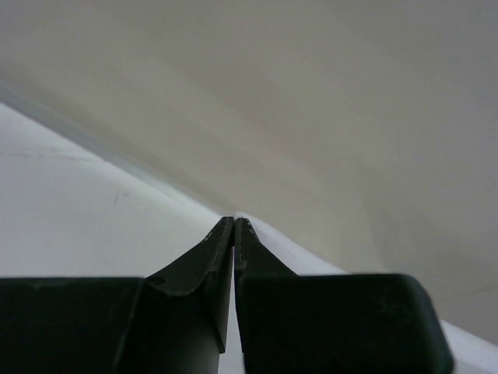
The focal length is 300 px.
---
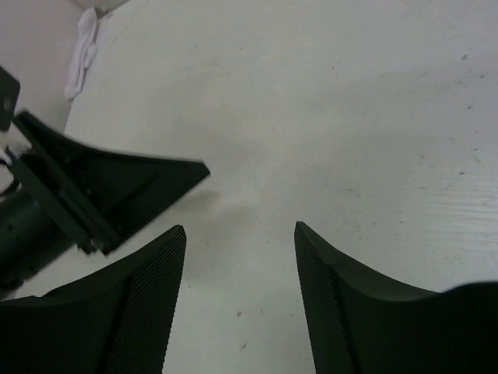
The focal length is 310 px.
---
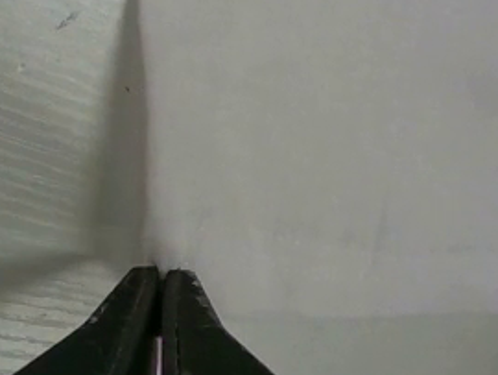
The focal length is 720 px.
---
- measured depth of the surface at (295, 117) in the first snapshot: 45 centimeters
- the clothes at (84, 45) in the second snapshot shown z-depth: 70 centimeters
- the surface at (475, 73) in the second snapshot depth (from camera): 22 centimeters
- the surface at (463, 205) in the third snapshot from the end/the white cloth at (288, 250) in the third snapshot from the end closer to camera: the surface at (463, 205) in the third snapshot from the end
